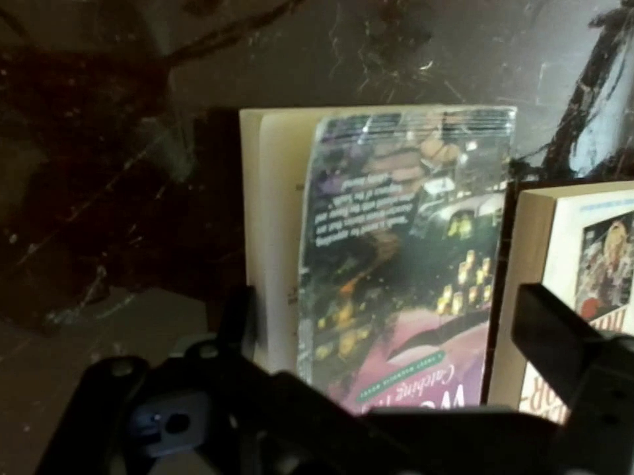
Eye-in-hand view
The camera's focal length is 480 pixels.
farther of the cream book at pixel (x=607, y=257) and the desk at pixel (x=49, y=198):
The cream book.
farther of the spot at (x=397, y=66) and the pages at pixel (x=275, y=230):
The spot at (x=397, y=66).
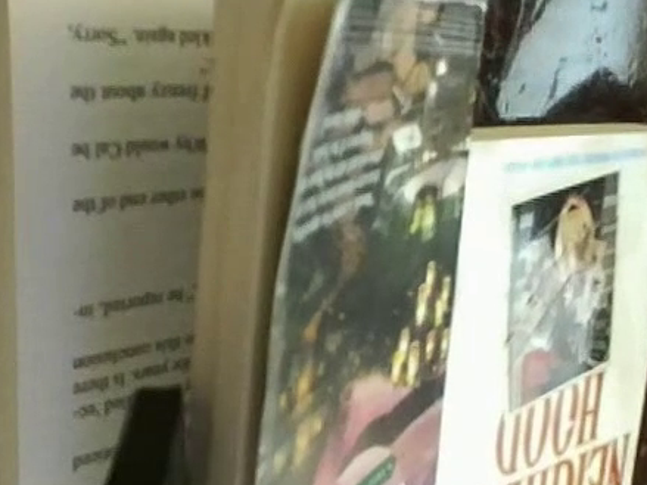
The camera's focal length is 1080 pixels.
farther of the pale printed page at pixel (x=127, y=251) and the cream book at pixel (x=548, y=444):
The cream book.
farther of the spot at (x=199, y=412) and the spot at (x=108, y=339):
The spot at (x=108, y=339).
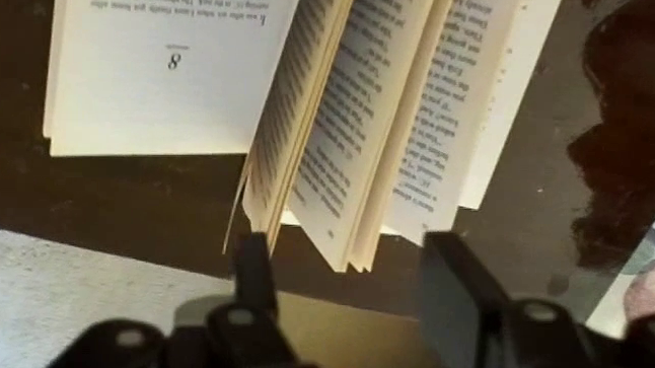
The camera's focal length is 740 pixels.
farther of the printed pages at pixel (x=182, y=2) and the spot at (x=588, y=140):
The spot at (x=588, y=140).
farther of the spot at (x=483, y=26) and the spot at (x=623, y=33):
The spot at (x=623, y=33).
